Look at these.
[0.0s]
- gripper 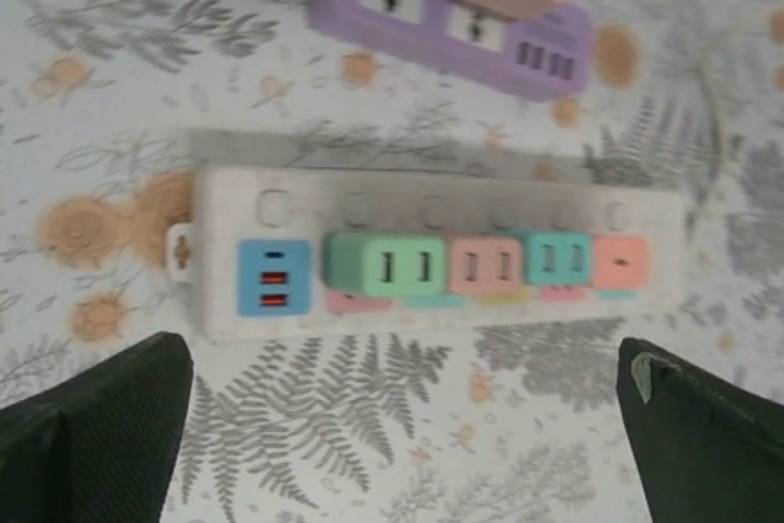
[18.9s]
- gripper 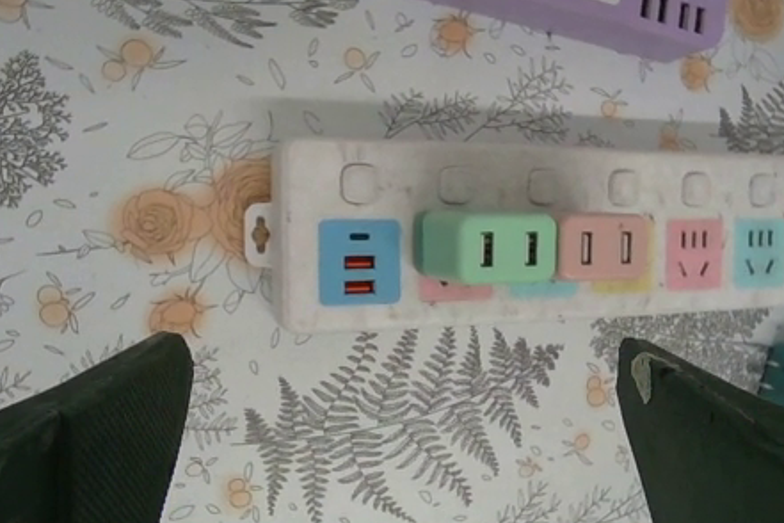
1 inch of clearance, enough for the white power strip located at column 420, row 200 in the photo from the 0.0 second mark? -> No
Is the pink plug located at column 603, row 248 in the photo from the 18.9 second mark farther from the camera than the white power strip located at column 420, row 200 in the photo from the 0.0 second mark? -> No
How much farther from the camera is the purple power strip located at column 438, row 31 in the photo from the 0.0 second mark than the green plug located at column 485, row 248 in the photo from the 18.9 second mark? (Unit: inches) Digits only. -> 3.8
